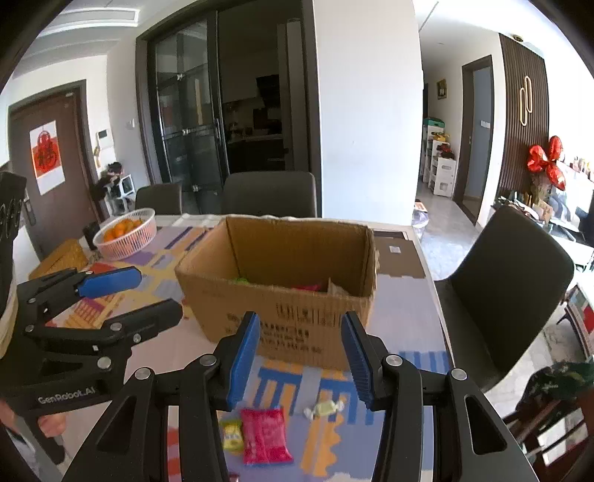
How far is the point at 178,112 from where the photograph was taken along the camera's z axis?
1.40m

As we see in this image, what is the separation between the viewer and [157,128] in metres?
1.47

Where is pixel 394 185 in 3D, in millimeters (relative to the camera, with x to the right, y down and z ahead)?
(570, -425, 1263)

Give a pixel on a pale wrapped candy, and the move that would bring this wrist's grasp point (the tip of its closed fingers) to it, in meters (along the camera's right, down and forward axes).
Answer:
[323,409], offset (0.027, 0.150, 0.103)

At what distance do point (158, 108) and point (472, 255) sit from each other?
2301 mm

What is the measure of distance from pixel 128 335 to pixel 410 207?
1.50 meters

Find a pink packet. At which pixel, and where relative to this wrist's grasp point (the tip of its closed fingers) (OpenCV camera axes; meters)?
[266,436], offset (-0.040, 0.169, 0.069)

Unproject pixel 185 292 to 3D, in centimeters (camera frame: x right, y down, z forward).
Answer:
(-14.5, 4.7, 26.1)

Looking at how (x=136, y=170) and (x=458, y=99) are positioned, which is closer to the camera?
(x=136, y=170)

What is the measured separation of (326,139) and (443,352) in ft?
4.08

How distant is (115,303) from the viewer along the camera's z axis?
15.77 inches

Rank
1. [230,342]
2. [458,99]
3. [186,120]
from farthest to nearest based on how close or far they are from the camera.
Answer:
[458,99] → [186,120] → [230,342]

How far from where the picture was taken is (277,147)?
10.209ft

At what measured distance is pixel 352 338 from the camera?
9.3 cm

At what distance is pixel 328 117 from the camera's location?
3.703 ft

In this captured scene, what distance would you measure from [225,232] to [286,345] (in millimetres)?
205

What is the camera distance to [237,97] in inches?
114.86

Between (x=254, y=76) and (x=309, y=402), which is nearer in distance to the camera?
(x=309, y=402)

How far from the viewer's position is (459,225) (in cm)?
218.0

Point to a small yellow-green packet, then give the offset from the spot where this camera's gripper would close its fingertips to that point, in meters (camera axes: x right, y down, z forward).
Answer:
(232, 436), offset (-0.081, 0.176, 0.069)

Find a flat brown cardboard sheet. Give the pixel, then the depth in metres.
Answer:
[399, 256], 0.505 metres

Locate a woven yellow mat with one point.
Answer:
(59, 260)
